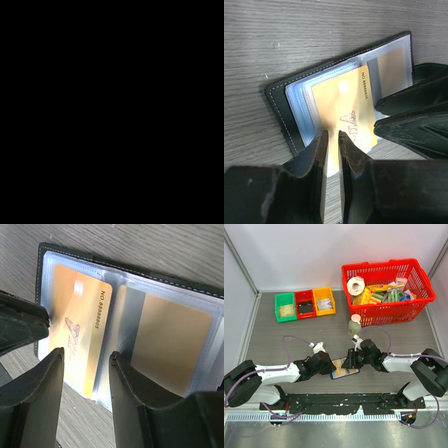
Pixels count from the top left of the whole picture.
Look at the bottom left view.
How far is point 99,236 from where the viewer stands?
14.7 centimetres

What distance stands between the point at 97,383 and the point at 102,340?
0.108 feet

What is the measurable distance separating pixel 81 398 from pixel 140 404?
5.41 inches

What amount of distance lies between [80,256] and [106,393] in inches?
3.75

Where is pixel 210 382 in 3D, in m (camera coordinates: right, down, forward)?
(0.048, 0.023, 0.120)

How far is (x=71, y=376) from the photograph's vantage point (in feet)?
0.576

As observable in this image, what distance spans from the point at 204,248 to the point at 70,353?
0.358 ft

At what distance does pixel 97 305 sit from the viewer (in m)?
0.147

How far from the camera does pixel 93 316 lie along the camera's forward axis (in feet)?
0.493

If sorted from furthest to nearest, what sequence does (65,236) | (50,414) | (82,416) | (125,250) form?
(82,416) → (65,236) → (125,250) → (50,414)

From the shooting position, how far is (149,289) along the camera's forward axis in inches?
4.97

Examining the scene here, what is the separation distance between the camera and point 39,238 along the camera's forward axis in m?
0.183

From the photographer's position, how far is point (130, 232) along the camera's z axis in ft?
0.436

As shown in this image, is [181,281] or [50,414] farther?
[181,281]

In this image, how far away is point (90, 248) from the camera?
15.3cm

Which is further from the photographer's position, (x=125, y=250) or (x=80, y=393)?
(x=80, y=393)

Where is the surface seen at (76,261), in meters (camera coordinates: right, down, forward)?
(-0.024, -0.049, 0.152)

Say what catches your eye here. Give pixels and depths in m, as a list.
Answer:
- yellow-orange credit card [77, 323]: 0.161 m
- tan card [169, 341]: 0.125 m
